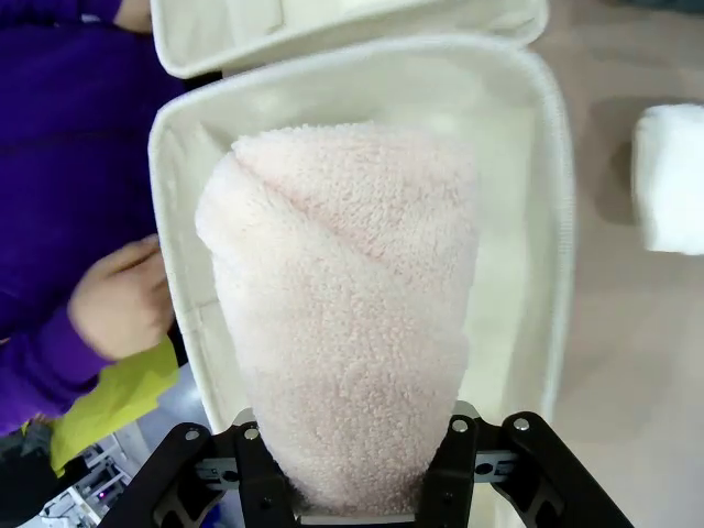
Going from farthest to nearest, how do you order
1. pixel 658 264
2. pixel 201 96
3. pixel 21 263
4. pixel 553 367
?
pixel 21 263 > pixel 658 264 > pixel 201 96 > pixel 553 367

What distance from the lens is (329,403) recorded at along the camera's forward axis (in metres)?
0.088

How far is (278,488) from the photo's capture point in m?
0.084

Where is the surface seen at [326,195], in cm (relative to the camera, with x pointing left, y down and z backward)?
(0.5, -1.6, -8.5)

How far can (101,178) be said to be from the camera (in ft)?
1.170

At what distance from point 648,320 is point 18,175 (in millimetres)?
541

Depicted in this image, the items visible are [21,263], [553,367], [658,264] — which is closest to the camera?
[553,367]

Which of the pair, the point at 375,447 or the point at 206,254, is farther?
the point at 206,254

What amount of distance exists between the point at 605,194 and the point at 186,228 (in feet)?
0.884

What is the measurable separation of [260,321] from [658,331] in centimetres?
27.5

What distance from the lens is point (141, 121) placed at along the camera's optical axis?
39.2 centimetres

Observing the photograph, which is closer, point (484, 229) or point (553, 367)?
point (553, 367)

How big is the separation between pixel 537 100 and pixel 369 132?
74mm

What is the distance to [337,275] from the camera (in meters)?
0.083

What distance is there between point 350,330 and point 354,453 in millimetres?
31

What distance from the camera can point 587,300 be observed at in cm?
24.4

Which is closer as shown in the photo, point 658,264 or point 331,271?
point 331,271

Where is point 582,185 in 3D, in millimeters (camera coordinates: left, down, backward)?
(-149, -55, -224)

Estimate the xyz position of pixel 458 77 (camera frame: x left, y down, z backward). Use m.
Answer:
(-0.044, -0.079, -0.147)

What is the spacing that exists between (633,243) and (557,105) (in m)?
0.162

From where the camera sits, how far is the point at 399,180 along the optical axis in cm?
8.4

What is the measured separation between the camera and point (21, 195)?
281 mm

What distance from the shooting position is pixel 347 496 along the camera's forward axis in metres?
0.090
